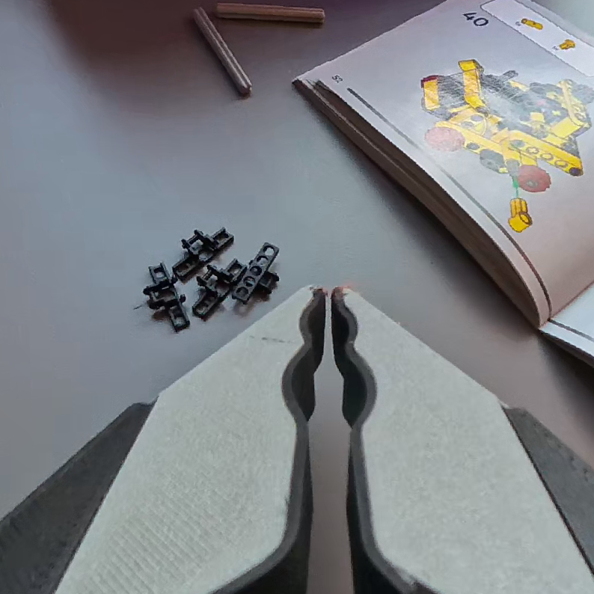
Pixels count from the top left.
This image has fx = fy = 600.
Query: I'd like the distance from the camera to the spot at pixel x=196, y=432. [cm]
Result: 9.0 centimetres
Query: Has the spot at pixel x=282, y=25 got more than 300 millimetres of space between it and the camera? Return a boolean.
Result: false
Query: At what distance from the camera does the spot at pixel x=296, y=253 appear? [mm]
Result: 190 millimetres
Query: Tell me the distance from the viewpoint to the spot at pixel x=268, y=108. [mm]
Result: 216 millimetres
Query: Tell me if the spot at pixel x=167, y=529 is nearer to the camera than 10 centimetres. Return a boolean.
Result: true
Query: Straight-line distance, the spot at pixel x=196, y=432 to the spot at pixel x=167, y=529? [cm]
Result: 1.9 centimetres
